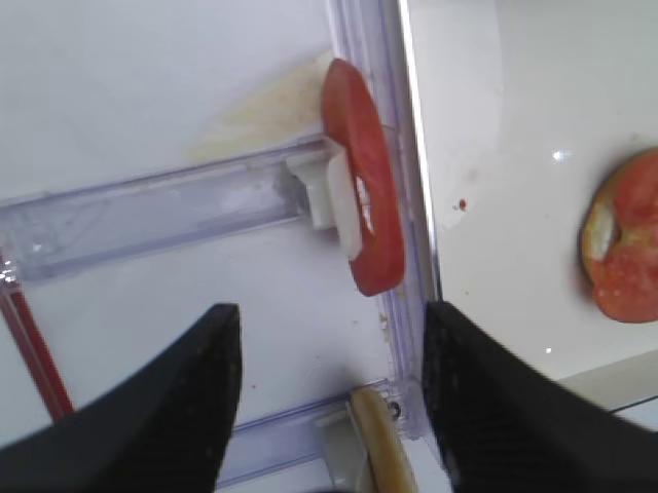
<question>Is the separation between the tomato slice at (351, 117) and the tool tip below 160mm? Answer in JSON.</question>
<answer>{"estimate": true}</answer>
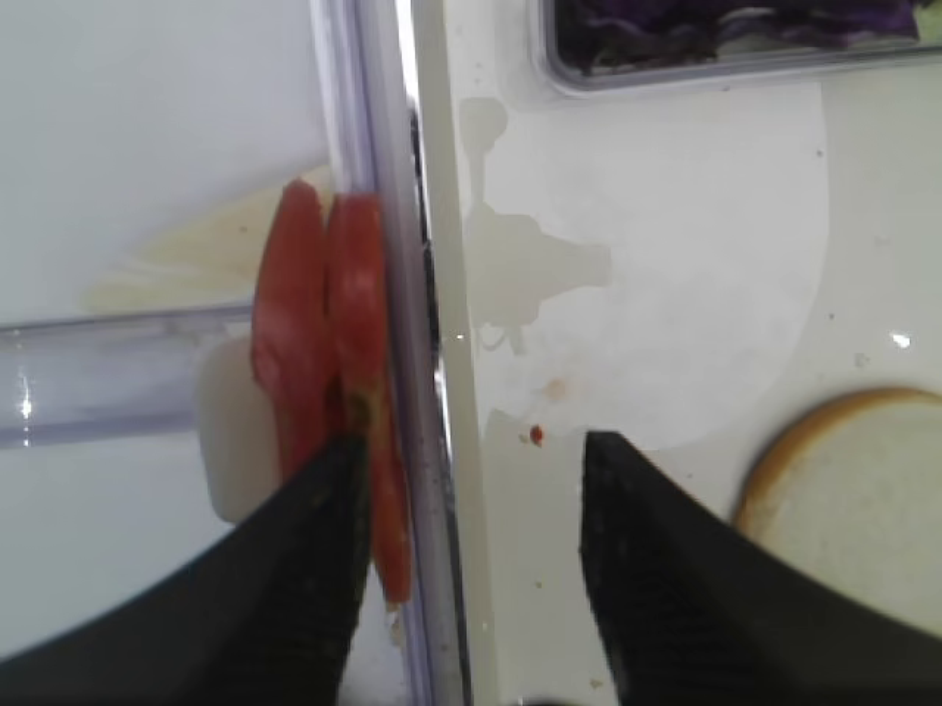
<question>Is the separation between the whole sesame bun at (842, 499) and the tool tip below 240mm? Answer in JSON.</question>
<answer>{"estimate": true}</answer>
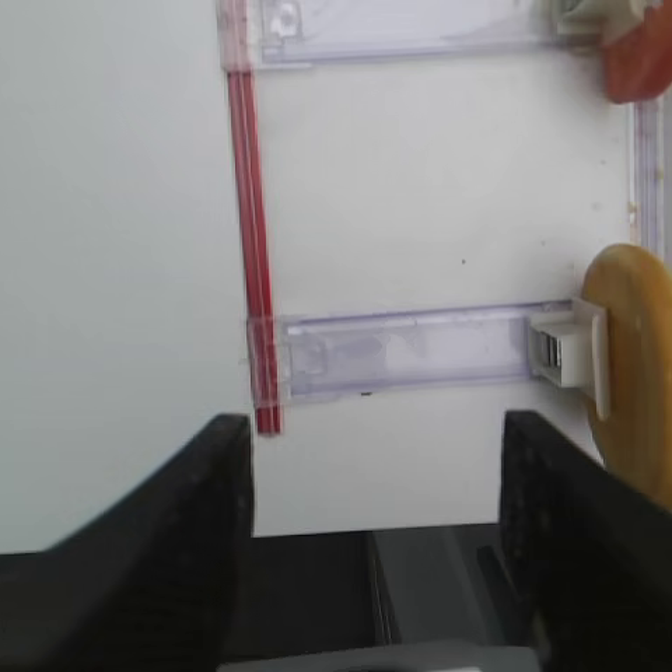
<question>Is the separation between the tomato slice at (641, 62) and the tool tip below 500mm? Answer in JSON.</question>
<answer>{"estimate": true}</answer>
